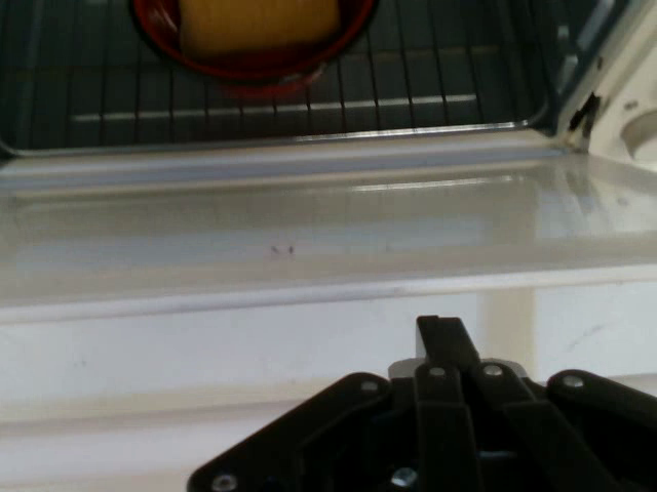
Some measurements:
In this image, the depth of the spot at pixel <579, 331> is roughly 42.7 cm.
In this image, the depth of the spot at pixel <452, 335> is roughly 16.0 cm.
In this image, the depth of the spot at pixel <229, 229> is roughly 43.9 cm.
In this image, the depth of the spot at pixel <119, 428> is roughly 39.7 cm.
